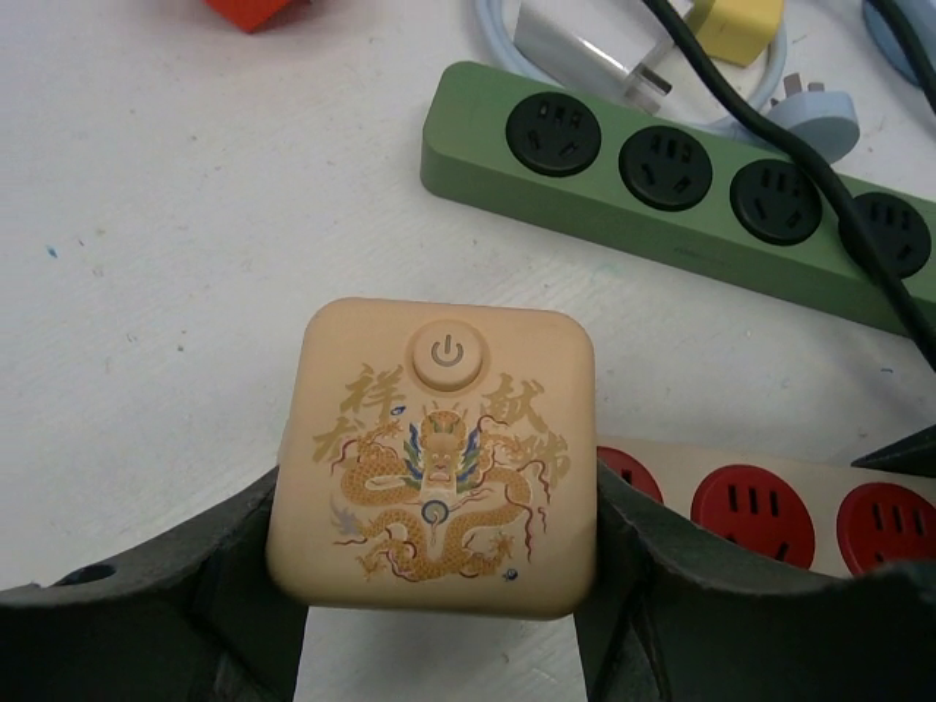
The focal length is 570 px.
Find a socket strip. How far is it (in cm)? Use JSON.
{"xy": [834, 519], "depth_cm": 16.4}
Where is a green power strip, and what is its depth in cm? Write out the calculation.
Location: (582, 201)
Endpoints: (654, 259), (693, 130)
Span in the image = sqrt((693 - 654)^2 + (259 - 130)^2) = 135 px
True span: about 5.1 cm
Depth = focal length * true span / span in the image = 570 * 5.1 / 135 = 21.5 cm
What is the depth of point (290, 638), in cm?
11.1
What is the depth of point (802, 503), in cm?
16.1
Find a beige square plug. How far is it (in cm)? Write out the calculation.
Location: (436, 489)
Endpoints: (281, 448), (595, 468)
Span in the image = sqrt((595 - 281)^2 + (468 - 448)^2) = 315 px
True span: about 5.6 cm
Depth = focal length * true span / span in the image = 570 * 5.6 / 315 = 10.1 cm
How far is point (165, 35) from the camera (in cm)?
24.2
